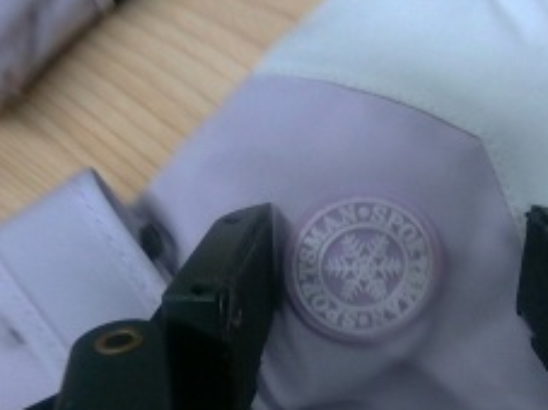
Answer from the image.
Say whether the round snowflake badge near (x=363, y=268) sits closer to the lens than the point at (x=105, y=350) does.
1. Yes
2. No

2. No

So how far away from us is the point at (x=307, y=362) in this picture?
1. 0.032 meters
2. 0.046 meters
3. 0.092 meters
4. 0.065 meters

3. 0.092 meters

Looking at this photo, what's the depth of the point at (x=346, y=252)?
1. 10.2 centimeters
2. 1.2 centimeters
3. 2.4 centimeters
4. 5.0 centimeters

1. 10.2 centimeters

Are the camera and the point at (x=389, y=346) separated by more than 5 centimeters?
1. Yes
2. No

1. Yes

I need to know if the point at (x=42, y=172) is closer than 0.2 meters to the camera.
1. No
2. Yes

2. Yes

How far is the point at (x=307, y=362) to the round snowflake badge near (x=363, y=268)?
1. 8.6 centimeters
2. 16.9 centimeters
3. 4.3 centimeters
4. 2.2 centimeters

4. 2.2 centimeters

